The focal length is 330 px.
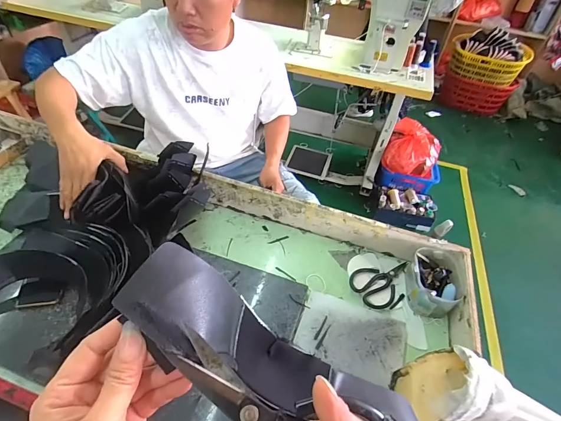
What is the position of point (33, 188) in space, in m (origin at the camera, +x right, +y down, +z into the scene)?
(-0.574, -0.051, 0.775)

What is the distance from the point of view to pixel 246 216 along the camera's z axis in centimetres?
86.7

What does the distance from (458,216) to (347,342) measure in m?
1.666

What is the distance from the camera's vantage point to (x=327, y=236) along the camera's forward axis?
837mm

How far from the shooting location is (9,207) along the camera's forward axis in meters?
0.745

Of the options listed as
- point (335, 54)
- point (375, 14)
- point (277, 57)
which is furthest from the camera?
point (335, 54)

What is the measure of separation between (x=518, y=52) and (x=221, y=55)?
2.301 m

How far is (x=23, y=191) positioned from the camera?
2.516ft

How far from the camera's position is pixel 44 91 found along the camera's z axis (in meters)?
0.790

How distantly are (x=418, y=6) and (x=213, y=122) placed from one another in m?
0.974

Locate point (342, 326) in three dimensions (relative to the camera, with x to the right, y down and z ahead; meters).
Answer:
(0.120, 0.224, 0.644)

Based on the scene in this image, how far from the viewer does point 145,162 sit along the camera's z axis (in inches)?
33.93

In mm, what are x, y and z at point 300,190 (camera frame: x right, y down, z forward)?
(66, -67, 1134)

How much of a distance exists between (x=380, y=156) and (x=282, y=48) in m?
0.765

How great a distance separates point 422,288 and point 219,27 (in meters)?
0.748

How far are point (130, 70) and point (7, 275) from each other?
0.574 m

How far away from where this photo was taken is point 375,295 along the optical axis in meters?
0.717

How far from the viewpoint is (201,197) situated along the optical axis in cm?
69.8

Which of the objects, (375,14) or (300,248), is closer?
(300,248)

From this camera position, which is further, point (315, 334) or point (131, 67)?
point (131, 67)

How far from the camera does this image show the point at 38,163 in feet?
2.537

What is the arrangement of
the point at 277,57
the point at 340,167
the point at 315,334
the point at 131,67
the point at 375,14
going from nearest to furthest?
1. the point at 315,334
2. the point at 131,67
3. the point at 277,57
4. the point at 375,14
5. the point at 340,167
